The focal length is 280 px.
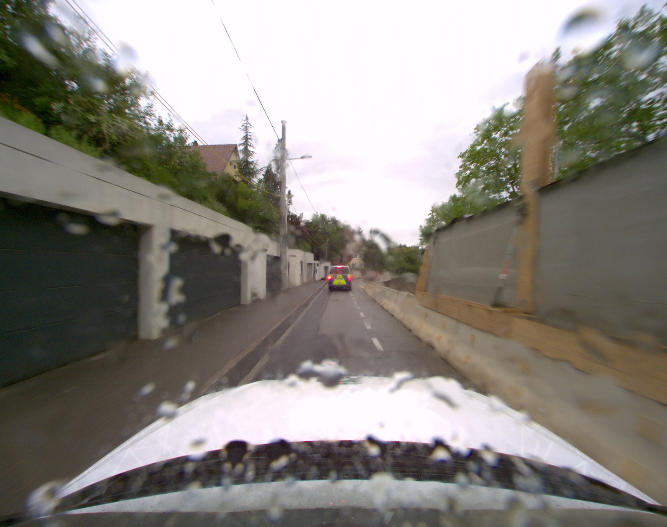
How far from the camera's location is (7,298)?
3348 millimetres

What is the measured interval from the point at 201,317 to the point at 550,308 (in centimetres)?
805

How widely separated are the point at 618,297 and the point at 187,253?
7.97 meters

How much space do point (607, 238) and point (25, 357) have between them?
261 inches

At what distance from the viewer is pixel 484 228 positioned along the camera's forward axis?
476cm

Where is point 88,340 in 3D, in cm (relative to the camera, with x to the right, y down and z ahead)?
(-385, 120, 439)

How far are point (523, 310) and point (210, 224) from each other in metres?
7.52

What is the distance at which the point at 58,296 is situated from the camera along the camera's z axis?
3959mm

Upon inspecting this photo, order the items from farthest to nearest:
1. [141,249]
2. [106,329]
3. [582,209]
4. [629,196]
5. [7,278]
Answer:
[141,249], [106,329], [7,278], [582,209], [629,196]

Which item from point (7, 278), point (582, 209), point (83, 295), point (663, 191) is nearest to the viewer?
point (663, 191)

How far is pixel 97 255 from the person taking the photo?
4.60 m

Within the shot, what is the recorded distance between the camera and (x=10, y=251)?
3.36 m

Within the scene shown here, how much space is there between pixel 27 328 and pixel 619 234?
6.63 meters

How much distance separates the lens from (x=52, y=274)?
3875mm

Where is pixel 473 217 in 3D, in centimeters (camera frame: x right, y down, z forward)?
(259, -83, 517)

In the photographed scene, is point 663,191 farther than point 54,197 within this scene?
No

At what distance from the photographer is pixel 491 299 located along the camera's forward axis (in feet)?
12.1

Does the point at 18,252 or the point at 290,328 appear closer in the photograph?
the point at 18,252

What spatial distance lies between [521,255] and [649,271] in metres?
1.50

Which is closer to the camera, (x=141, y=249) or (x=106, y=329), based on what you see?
(x=106, y=329)

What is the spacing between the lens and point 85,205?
403cm

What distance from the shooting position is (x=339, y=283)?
20862mm

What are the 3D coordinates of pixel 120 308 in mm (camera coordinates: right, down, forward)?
(-3885, 810, 5115)
